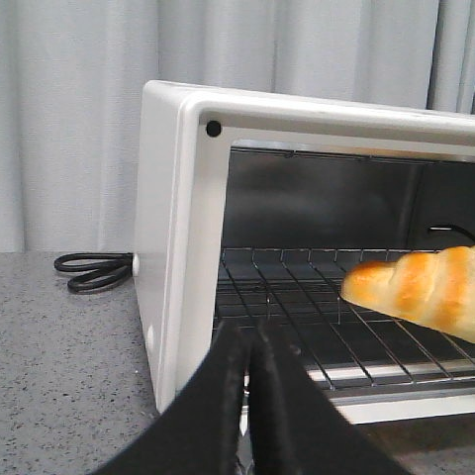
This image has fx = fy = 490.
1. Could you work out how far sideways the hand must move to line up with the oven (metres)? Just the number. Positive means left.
-0.03
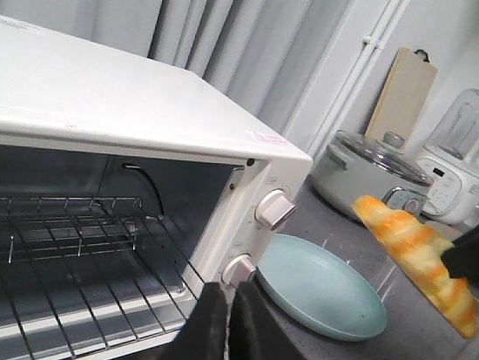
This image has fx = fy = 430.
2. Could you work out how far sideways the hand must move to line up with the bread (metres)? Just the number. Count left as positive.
-0.17
